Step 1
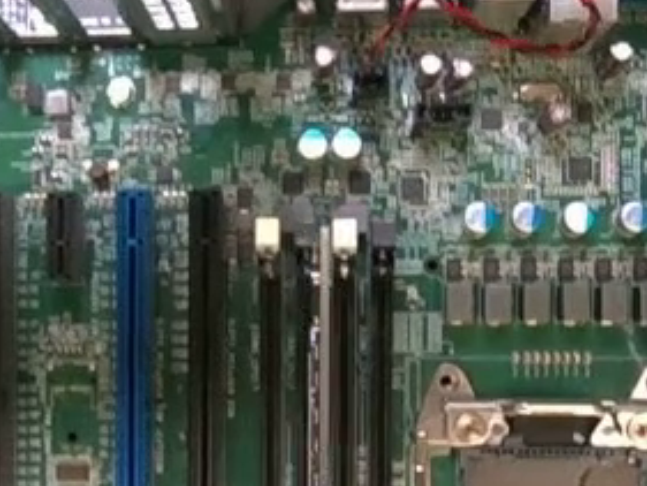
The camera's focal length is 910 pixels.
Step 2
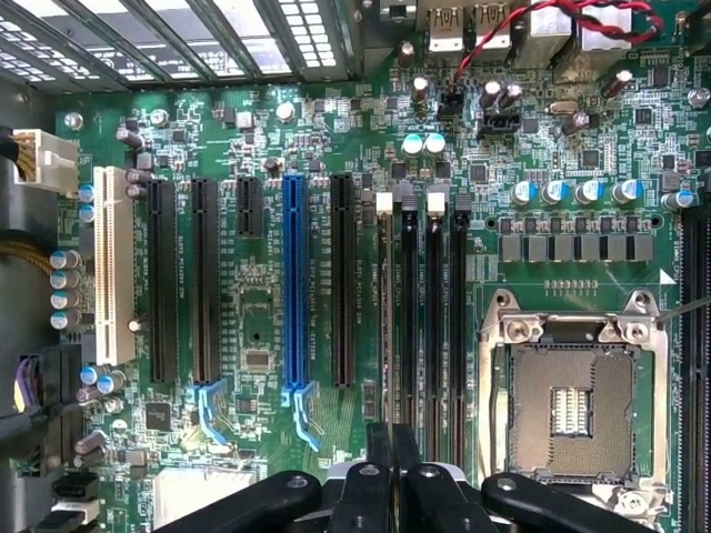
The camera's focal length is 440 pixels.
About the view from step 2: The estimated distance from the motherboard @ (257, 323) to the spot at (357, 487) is 0.117 m.
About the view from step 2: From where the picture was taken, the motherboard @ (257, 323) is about 0.197 m away.
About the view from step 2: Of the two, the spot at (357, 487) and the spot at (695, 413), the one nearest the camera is the spot at (357, 487).
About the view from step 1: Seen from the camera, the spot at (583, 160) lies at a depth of 0.261 m.
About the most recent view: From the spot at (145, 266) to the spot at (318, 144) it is 0.097 m.
